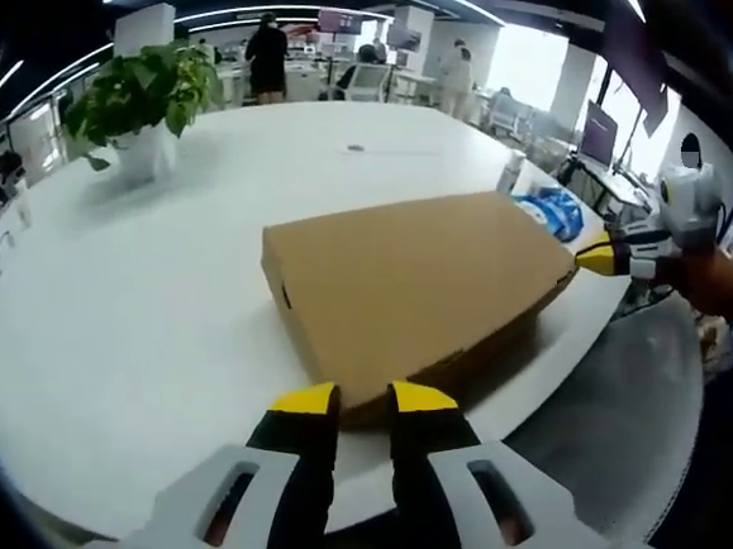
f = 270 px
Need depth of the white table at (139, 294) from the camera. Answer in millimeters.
Maybe 236mm.
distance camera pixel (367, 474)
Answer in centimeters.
Looks like 16.6cm.
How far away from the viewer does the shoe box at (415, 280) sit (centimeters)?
Looks like 17.9cm.
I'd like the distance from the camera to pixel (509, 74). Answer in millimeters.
Estimated at 3396mm.
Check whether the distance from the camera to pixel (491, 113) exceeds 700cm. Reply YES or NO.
NO
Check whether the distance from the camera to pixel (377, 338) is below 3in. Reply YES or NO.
NO
